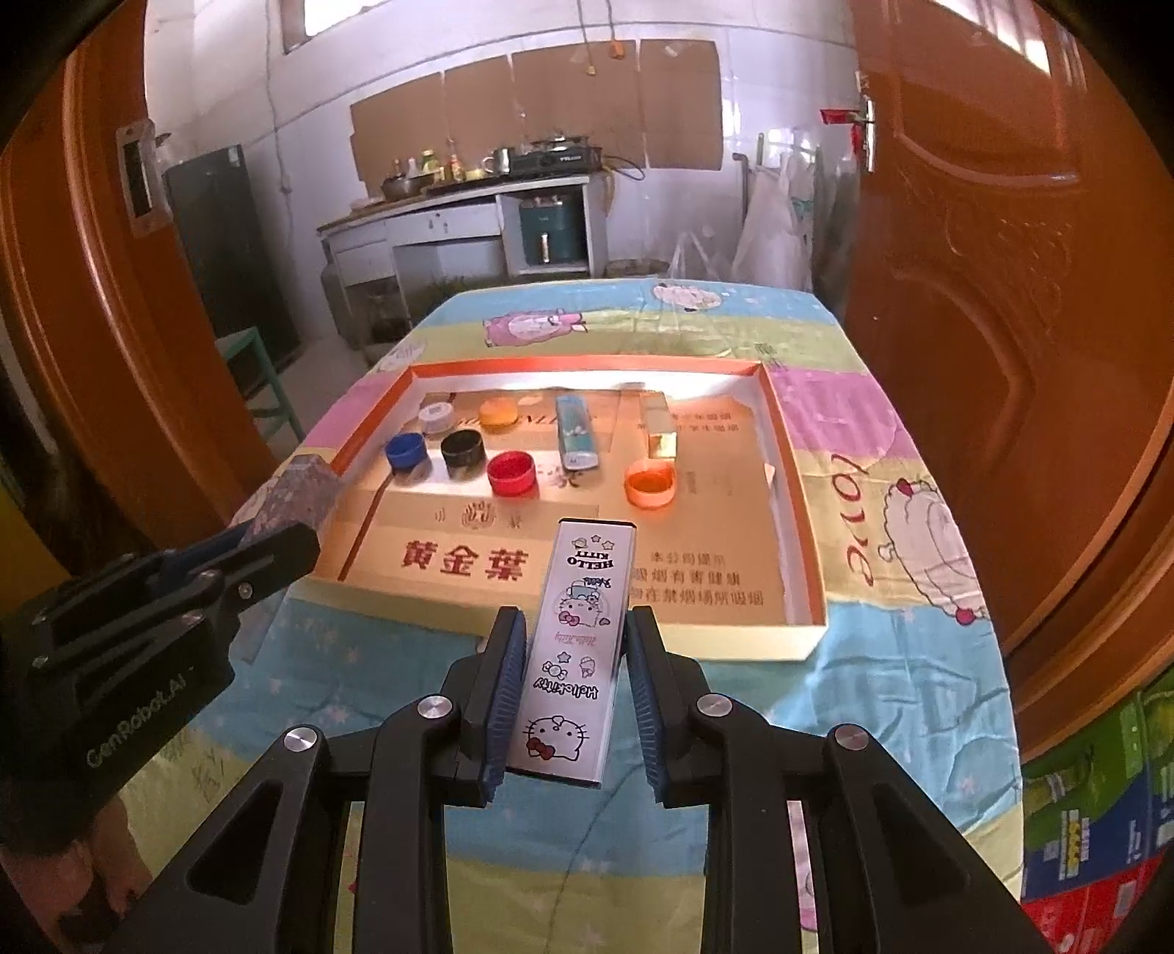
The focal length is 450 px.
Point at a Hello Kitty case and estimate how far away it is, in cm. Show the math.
Pixel: (569, 690)
Opposite edges: (531, 640), (618, 656)
Span in pixels = √((618 - 531)² + (656 - 640)²) = 88 px
True span ≈ 2.3 cm
Distance from the camera = focal length × true span / span in pixels = 450 × 2.3 / 88 = 11.8 cm
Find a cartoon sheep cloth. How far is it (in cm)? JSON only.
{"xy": [927, 544], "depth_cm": 22.0}
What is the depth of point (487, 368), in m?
0.364
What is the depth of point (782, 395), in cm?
34.3
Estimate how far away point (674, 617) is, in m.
0.212
